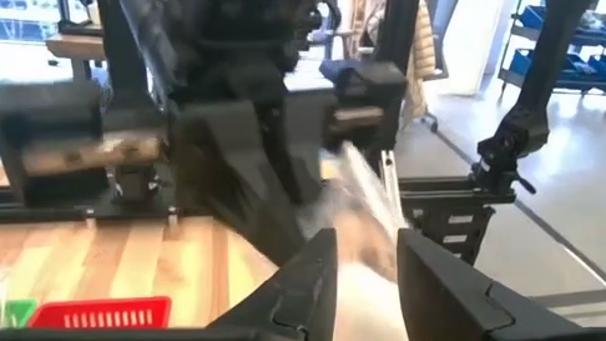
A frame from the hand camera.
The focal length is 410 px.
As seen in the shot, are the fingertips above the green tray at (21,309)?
Yes.

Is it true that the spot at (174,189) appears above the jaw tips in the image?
Yes.

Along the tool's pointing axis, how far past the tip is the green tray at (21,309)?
19.6cm.

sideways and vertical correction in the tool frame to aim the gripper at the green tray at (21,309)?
Left 29.0cm, down 17.7cm.

